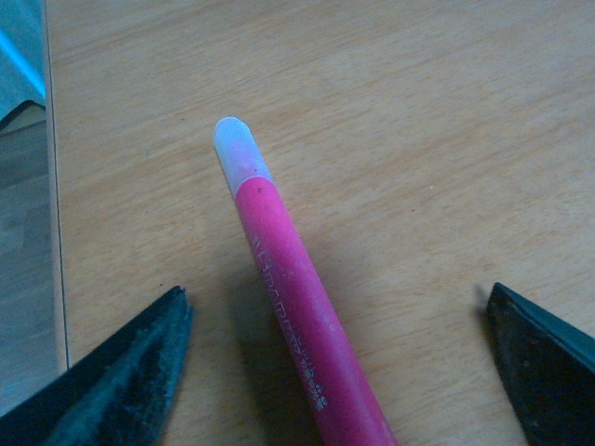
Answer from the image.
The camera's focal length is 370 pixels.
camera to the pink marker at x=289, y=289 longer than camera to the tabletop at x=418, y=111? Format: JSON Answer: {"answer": false}
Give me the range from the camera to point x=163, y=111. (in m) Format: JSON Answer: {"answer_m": 0.177}
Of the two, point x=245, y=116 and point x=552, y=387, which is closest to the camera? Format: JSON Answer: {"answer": "point x=552, y=387"}
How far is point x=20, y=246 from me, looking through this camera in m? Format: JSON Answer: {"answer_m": 0.809}
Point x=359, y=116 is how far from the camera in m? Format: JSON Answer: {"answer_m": 0.156}
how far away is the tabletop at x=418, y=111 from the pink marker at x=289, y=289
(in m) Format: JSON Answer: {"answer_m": 0.099}
